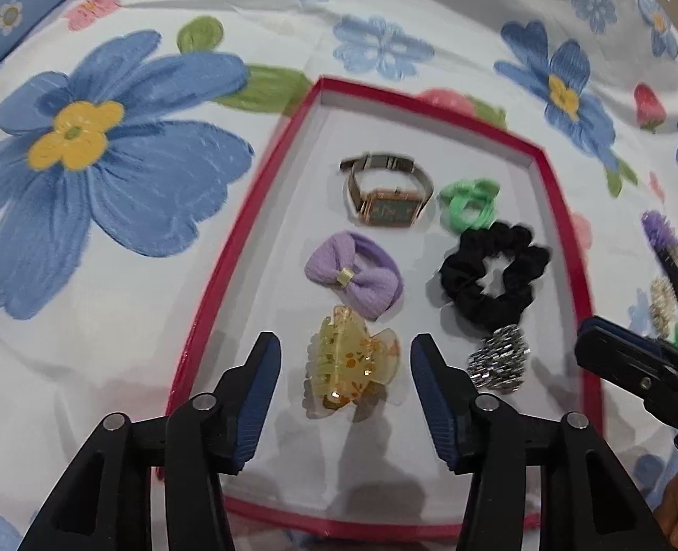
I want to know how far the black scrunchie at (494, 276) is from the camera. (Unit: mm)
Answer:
183 mm
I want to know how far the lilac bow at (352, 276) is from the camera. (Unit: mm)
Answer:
161 mm
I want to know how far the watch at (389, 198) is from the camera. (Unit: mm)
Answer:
181 mm
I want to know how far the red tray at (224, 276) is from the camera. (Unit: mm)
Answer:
141 mm
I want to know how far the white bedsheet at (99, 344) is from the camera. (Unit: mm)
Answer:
117 mm
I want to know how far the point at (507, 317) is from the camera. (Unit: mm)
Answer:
158 mm
